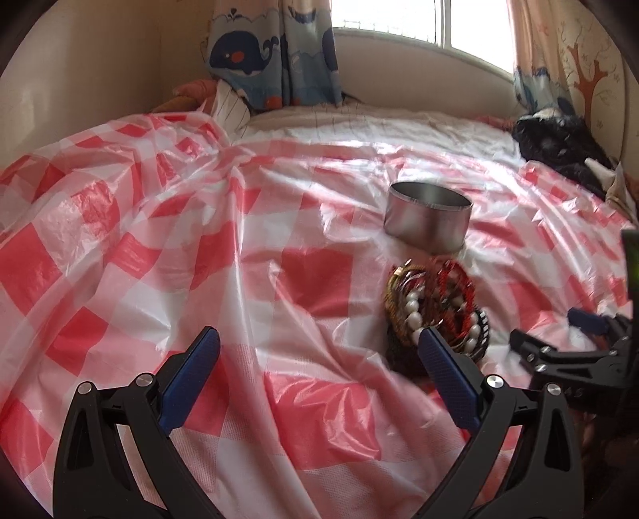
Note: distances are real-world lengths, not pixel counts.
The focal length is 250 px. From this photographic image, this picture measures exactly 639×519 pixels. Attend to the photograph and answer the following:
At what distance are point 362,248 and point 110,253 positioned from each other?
0.785 feet

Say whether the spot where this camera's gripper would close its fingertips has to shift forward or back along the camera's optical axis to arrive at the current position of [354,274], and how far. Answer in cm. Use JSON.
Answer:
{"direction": "forward", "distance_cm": 6.0}

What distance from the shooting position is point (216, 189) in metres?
0.305

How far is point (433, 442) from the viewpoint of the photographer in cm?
8.5

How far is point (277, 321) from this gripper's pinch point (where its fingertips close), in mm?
36

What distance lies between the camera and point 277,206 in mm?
255

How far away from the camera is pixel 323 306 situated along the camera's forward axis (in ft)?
0.564

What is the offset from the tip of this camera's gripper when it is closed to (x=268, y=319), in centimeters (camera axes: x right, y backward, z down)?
(-3.2, -2.4, 0.3)

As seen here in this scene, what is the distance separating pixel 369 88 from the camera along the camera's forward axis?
35.67 inches

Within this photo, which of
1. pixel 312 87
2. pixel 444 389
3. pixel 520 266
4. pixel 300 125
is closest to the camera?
pixel 444 389

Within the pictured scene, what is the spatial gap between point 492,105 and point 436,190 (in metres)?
1.262

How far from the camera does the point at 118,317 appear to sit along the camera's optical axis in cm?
13.9

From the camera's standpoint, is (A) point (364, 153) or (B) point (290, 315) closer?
(B) point (290, 315)

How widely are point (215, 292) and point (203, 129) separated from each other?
501 millimetres

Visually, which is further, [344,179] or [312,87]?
[312,87]

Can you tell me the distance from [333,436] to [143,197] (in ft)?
1.195

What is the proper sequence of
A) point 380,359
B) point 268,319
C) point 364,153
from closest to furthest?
point 380,359 → point 268,319 → point 364,153

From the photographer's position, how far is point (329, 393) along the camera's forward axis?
113 mm

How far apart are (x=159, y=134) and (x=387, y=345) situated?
19.91 inches

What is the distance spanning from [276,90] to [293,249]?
85.7 cm

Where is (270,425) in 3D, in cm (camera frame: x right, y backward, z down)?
(-2.2, -9.5, 7.7)

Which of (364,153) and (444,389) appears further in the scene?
(364,153)

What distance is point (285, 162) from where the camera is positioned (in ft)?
1.073

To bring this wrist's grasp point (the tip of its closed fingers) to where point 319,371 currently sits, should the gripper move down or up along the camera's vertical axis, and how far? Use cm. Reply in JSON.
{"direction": "down", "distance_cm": 2.8}

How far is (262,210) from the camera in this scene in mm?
253

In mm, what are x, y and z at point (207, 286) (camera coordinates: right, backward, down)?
(-79, -163, 19)

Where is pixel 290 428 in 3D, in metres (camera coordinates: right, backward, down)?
(-0.013, -0.096, 0.079)
